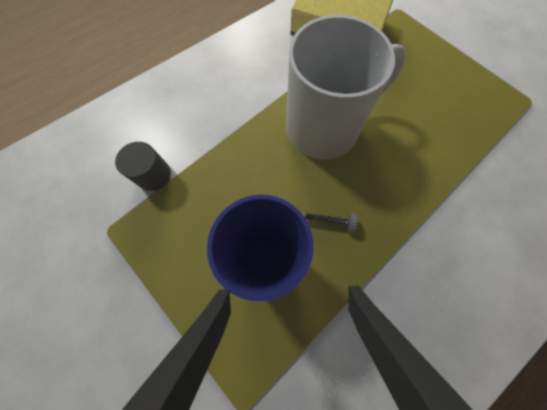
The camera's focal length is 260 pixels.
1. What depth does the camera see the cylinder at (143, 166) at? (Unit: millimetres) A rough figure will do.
about 250 millimeters
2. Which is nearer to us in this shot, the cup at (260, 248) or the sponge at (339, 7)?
the cup
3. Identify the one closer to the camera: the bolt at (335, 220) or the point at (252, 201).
the point at (252, 201)
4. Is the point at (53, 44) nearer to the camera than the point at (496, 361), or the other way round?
the point at (496, 361)
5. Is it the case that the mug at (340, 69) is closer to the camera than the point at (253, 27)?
yes
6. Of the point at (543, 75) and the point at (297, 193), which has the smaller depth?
the point at (297, 193)
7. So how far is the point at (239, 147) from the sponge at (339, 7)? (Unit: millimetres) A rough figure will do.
about 214 millimeters
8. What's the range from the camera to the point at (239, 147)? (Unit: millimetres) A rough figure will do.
about 297 millimeters
